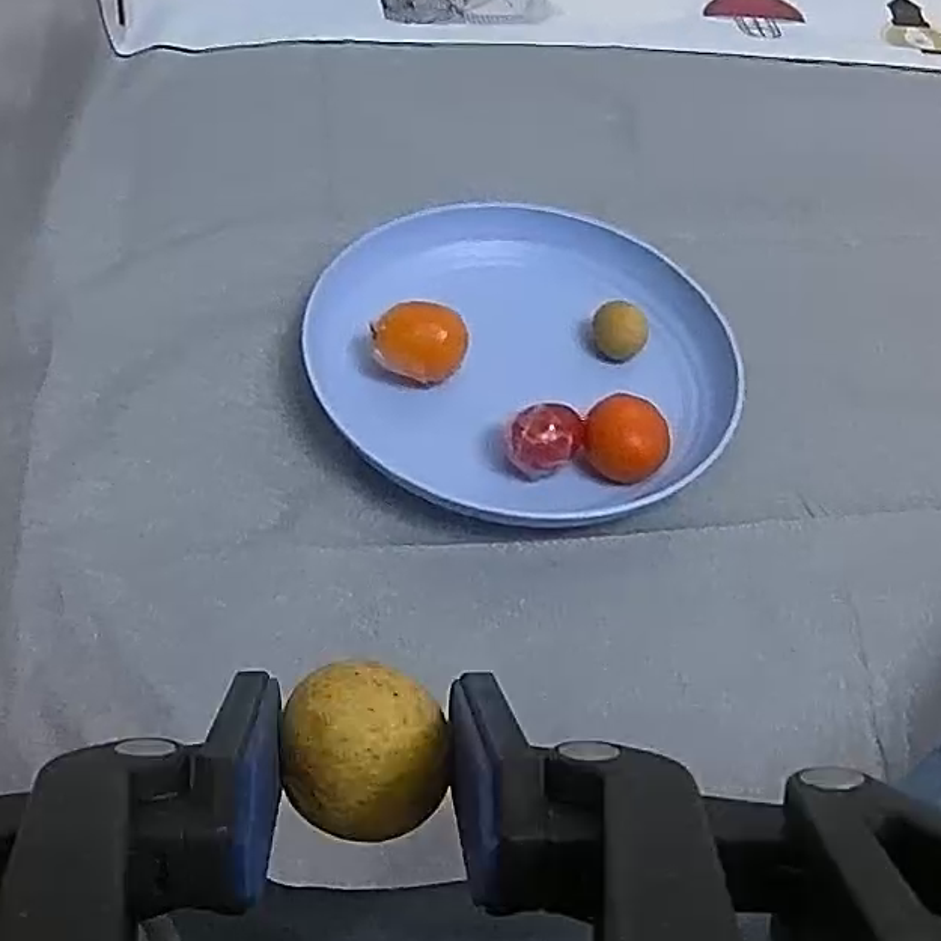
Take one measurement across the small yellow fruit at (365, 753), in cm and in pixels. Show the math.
Actual size ≈ 2.2 cm
Edges: (365, 661), (365, 842)
Size in pixels = 842 - 661 = 181 px
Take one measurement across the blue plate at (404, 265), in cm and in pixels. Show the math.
Actual size ≈ 20.2 cm
Edges: (300, 335), (744, 398)
Size in pixels = √((744 - 300)² + (398 - 335)²) = 448 px
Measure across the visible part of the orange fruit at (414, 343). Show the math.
Actual size ≈ 4.3 cm
Edges: (371, 343), (468, 343)
Size in pixels = 468 - 371 = 97 px
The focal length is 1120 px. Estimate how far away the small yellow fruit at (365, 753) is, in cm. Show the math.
Distance from the camera = focal length × actual size / size in pixels = 1120 × 2.2 / 181 = 13.6 cm
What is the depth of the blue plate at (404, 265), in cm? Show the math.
Distance from the camera = focal length × actual size / size in pixels = 1120 × 20.2 / 448 = 50.5 cm
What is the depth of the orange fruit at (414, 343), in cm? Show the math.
Distance from the camera = focal length × actual size / size in pixels = 1120 × 4.3 / 97 = 49.6 cm
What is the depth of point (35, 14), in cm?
52.8
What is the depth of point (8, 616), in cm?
40.0
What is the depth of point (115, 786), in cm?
9.4
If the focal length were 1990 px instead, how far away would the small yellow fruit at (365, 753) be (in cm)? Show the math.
Distance from the camera = focal length × actual size / size in pixels = 1990 × 2.2 / 181 = 24.2 cm
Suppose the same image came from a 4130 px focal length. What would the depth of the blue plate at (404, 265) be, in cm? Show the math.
Distance from the camera = focal length × actual size / size in pixels = 4130 × 20.2 / 448 = 186.2 cm
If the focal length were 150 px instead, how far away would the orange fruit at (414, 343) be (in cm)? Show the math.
Distance from the camera = focal length × actual size / size in pixels = 150 × 4.3 / 97 = 6.6 cm
